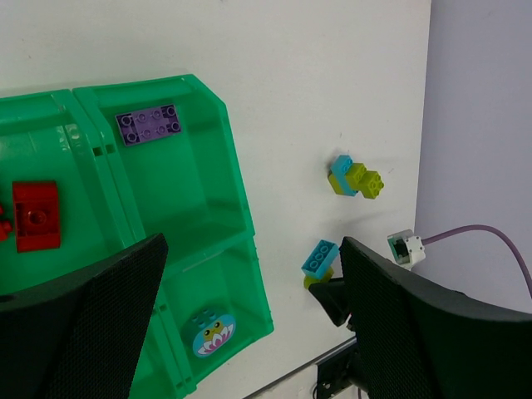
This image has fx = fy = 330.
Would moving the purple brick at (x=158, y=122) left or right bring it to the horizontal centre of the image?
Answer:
Right.
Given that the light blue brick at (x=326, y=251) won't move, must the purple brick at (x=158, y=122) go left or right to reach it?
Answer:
Right.
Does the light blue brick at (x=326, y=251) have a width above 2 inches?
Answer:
No.
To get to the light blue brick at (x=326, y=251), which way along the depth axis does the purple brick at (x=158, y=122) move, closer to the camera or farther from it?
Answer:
Farther.
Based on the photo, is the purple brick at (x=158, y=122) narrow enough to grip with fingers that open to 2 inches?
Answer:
Yes.
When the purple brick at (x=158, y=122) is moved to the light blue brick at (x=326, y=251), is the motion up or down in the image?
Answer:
Down.
